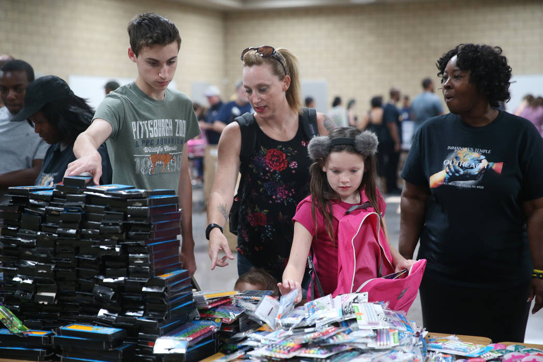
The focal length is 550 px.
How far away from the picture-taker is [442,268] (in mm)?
2447

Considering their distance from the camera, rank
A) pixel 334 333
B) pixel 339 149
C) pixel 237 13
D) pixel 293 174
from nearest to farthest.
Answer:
pixel 334 333, pixel 339 149, pixel 293 174, pixel 237 13

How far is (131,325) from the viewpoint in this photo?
1664 millimetres

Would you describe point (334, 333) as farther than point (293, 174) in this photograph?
No

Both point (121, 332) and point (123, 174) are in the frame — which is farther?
point (123, 174)

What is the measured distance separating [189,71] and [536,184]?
12.2 metres

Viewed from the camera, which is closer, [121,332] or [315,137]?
[121,332]

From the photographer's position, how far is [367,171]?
7.11ft

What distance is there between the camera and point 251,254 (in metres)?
2.57

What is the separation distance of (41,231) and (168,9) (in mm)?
12041

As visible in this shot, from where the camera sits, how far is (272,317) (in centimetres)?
175

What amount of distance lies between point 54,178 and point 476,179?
1887 millimetres

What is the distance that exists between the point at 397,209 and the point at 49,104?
7.50m

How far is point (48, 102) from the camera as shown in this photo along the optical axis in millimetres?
2512

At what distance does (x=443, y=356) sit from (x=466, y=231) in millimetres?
804

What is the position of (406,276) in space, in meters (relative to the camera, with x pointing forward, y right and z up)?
(1.93, 0.48, -0.34)

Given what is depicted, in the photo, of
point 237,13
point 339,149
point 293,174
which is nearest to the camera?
point 339,149

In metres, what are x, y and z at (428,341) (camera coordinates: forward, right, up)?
(1.88, 0.54, -0.55)

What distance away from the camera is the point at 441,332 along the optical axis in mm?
2510

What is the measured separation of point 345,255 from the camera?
1994mm

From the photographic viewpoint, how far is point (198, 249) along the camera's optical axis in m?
6.73

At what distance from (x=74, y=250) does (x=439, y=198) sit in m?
1.56

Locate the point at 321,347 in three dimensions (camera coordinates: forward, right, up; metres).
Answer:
(1.57, 0.15, -0.48)
